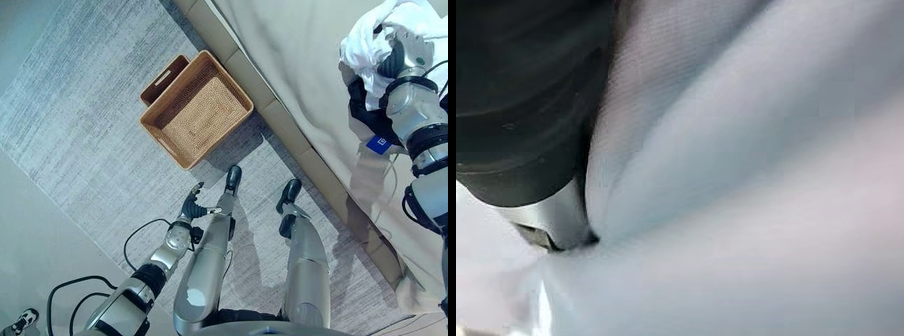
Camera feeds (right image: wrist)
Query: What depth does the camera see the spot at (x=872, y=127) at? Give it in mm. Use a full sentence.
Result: Along the camera's viewing axis, the spot at (x=872, y=127) is 81 mm out.
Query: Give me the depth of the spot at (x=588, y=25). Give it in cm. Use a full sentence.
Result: From the viewpoint of this photo, the spot at (x=588, y=25) is 6.0 cm away.
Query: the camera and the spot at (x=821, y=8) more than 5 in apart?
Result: no
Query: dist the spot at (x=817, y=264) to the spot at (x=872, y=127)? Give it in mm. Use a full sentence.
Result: The real-world distance between the spot at (x=817, y=264) and the spot at (x=872, y=127) is approximately 32 mm.
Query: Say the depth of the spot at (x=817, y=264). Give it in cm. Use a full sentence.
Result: The spot at (x=817, y=264) is at a depth of 8.6 cm.
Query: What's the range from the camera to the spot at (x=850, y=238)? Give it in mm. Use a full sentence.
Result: The distance between the lens and the spot at (x=850, y=238) is 85 mm.
